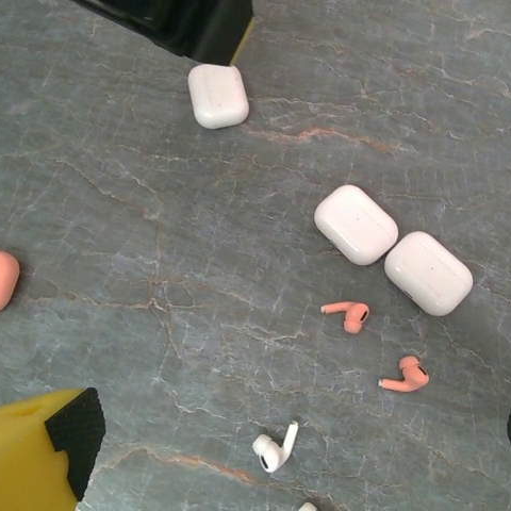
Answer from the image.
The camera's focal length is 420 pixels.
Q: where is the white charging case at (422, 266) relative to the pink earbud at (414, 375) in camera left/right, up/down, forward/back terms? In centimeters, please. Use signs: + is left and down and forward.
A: [-1.0, -7.1, 1.9]
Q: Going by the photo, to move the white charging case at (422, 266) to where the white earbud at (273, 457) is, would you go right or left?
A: left
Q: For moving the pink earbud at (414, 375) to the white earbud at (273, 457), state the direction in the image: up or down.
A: down
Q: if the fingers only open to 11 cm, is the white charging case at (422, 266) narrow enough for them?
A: Yes.
